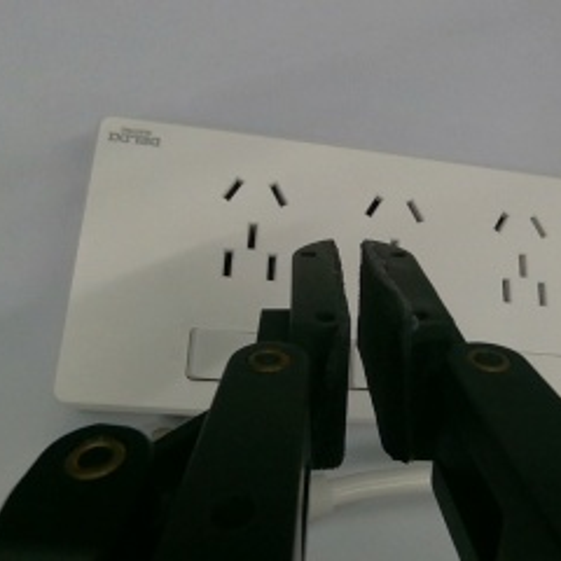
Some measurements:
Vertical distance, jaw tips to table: 2.5 inches.
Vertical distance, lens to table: 6.6 inches.
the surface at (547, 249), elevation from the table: 1.0 inches.
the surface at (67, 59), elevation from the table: 0.0 inches.
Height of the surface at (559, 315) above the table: 1.0 inches.
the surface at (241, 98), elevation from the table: 0.0 inches.
